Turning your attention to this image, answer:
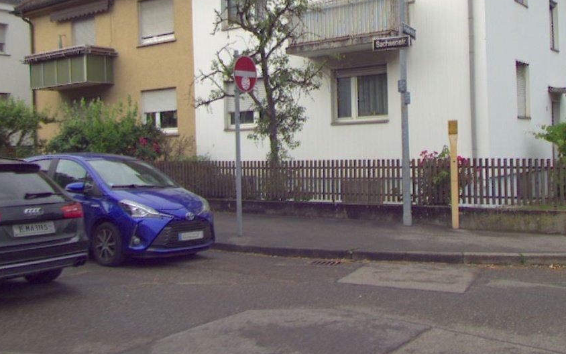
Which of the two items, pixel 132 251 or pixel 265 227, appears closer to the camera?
pixel 132 251

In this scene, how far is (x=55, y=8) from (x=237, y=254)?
56.7 ft

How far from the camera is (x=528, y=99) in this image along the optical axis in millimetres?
17621

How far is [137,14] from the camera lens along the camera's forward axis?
21.5 meters

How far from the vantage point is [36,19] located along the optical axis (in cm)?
2480

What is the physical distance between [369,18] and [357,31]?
1.37 ft

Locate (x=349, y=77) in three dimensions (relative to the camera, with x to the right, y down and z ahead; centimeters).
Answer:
(175, -254, 1754)

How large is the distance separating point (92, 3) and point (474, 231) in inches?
650

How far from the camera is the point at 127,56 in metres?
21.9

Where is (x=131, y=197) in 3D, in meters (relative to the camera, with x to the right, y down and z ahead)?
(-2.05, 0.26, 8.98)

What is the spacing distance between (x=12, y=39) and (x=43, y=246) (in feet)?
85.7

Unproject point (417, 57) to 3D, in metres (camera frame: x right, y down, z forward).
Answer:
(3.21, -2.75, 15.85)

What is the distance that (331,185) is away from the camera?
13.0m

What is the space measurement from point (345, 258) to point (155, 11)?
14.0m

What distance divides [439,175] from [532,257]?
8.76 ft

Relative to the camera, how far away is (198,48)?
20.0 m

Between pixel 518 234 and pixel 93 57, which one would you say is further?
pixel 93 57

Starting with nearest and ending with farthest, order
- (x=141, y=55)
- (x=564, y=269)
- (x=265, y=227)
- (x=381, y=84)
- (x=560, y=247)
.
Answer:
(x=564, y=269) < (x=560, y=247) < (x=265, y=227) < (x=381, y=84) < (x=141, y=55)

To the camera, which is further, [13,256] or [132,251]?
[132,251]

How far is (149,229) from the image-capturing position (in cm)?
880

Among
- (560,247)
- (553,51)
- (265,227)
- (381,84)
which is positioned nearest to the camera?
(560,247)

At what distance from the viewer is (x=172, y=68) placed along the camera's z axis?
20.7 metres

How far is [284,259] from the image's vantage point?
9584 mm
